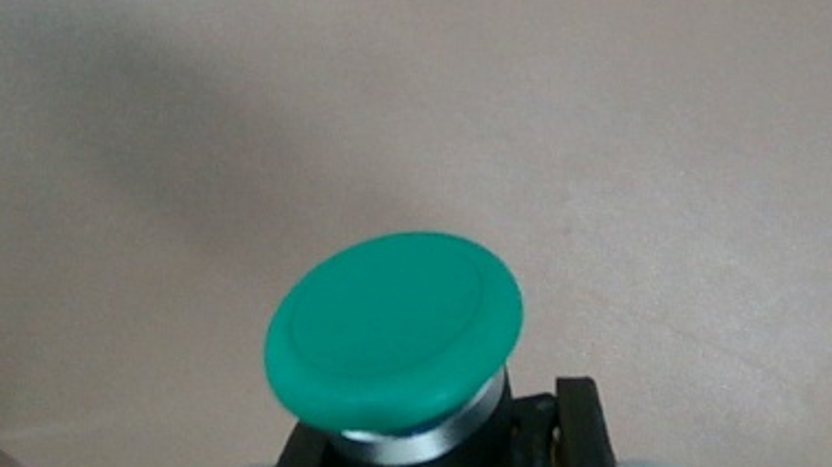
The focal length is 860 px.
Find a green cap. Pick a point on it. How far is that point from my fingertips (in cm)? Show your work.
Where the fingertips would meet: pixel (455, 424), depth ≈ 16.4 cm
Green cap: pixel (401, 324), depth ≈ 12.5 cm
Ahead = object depth - fingertip depth = 12.5 - 16.4 = -3.9 cm
Right of the fingertips ≈ -0.5 cm
Down from the fingertips ≈ -2.9 cm
Total distance = √(ahead² + right² + down²) = √((-3.9)² + (-0.5)² + (-2.9)²) = 4.9 cm
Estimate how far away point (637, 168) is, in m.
0.395
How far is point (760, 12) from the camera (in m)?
0.403
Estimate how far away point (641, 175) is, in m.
0.395
